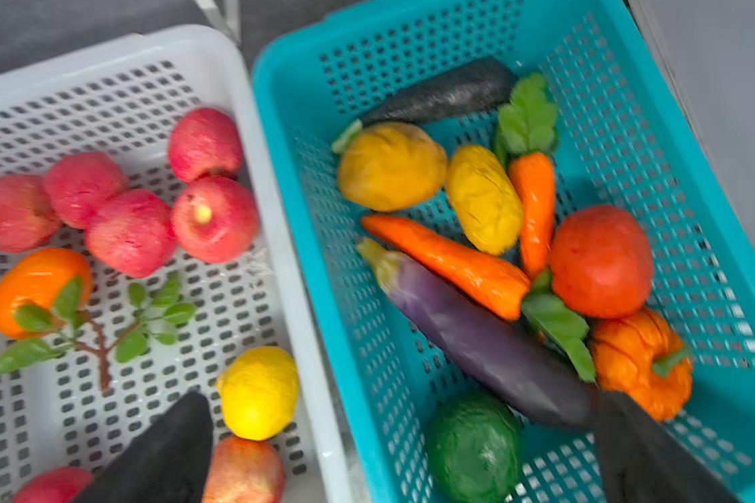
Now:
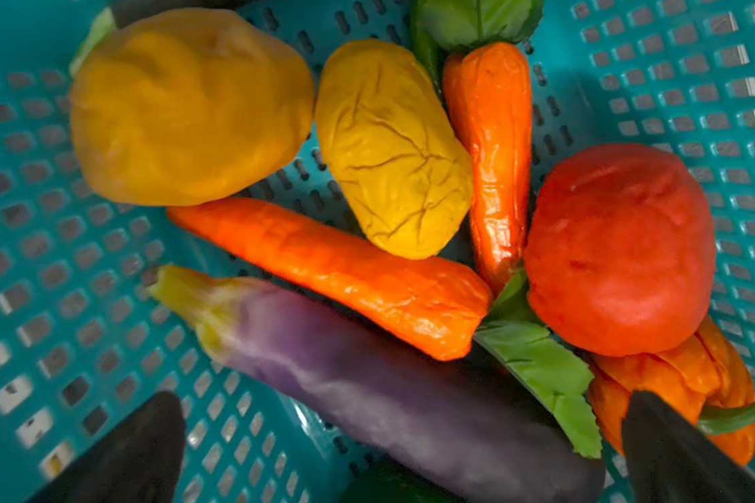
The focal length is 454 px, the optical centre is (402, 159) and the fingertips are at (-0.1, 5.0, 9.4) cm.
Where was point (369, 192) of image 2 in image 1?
[472, 206]
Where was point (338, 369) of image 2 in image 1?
[445, 308]
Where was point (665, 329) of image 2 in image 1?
[621, 288]
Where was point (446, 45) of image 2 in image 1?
[511, 152]
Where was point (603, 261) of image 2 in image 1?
[587, 246]
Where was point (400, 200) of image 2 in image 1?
[488, 211]
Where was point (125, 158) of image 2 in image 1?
[370, 176]
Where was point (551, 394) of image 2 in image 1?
[564, 339]
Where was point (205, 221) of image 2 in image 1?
[383, 223]
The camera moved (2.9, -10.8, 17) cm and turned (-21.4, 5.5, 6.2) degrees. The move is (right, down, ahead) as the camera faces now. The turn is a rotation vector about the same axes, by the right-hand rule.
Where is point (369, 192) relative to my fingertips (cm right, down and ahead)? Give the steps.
Same point in image 1: (472, 206)
Lens distortion: small
With the camera's turn undone = (472, 206) rotated by (21.4, -5.5, -6.2) degrees = (424, 28)
Disparity in y = 28 - 192 = -164 px
Pixels from centre = 28 - 159 = -131 px
Depth = (focal length * move down - pixels from centre * move ahead) / disparity = (454 * (-10.8) - (-131) * 17) / (-164) = (-4903.2 - (-2227)) / (-164) = -2676.2 / (-164) = 16.3 cm
Right of the camera = (x - centre x) * depth / focal length = (369 - 402) * 16.3 / 454 = -1.2 cm
Down from the camera = (y - centre y) * depth / focal length = (192 - 159) * 16.3 / 454 = 1.2 cm
Offset = (right, down, depth) - fingertips = (-1.2, 1.2, 16.3) - (-0.1, 5.0, 9.4) = (-1.1, -3.8, 6.9) cm
Is that point where the fingertips would close? no
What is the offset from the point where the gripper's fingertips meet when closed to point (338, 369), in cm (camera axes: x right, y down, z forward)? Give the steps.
Same point in image 1: (445, 308)
Lens distortion: small
With the camera's turn undone = (445, 308) rotated by (21.4, -5.5, -6.2) degrees = (406, 130)
Disparity in y = 130 - 369 = -239 px
Pixels from centre = 130 - 159 = -29 px
Depth = (focal length * move down - pixels from centre * move ahead) / disparity = (454 * (-10.8) - (-29) * 17) / (-239) = (-4903.2 - (-493)) / (-239) = -4410.2 / (-239) = 18.5 cm
Right of the camera ~ -2.6 cm
Down from the camera ~ 8.0 cm
Offset = (right, down, depth) - fingertips = (-2.6, 8.0, 18.5) - (-0.1, 5.0, 9.4) = (-2.5, 3.0, 9.1) cm
Is that point where the fingertips would close? no
